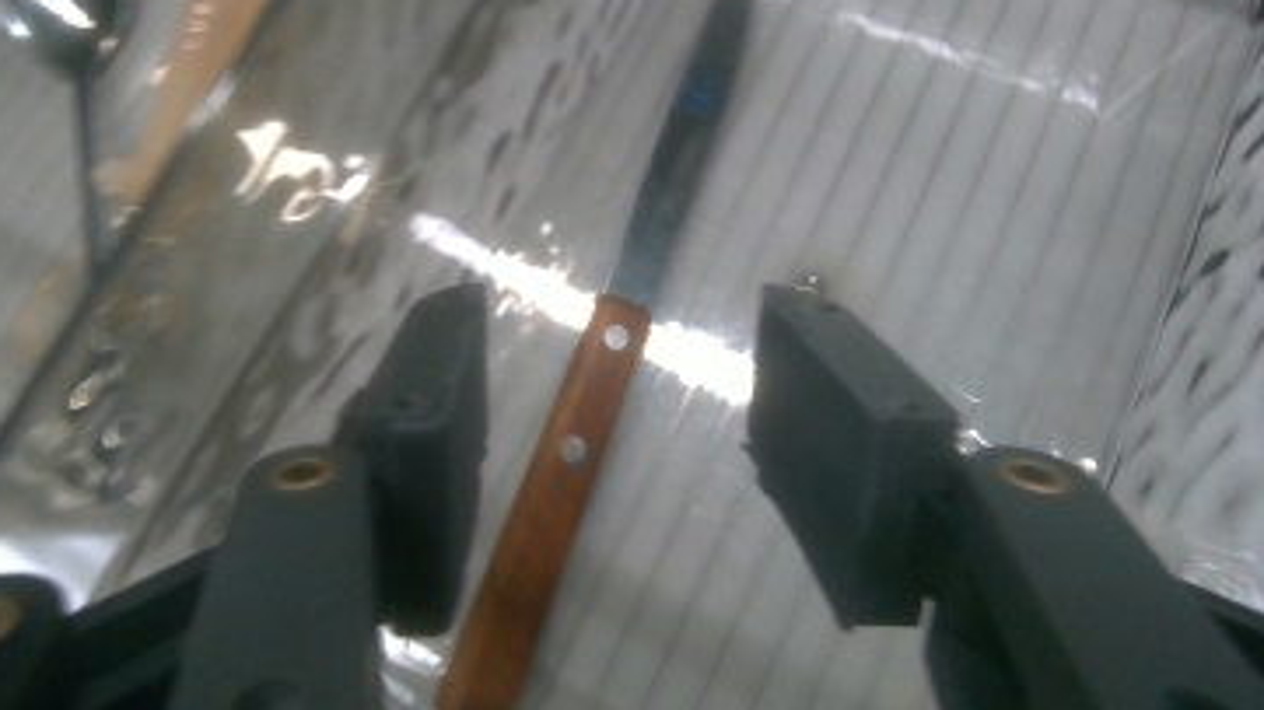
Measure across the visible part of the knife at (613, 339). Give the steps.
Real size ≈ 1.5 cm
Edges: (587, 330), (643, 350)
Size in the image = √((643 - 587)² + (350 - 330)²) = 59 px
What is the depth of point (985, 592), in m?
0.06
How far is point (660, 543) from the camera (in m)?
0.17
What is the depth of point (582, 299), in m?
0.19
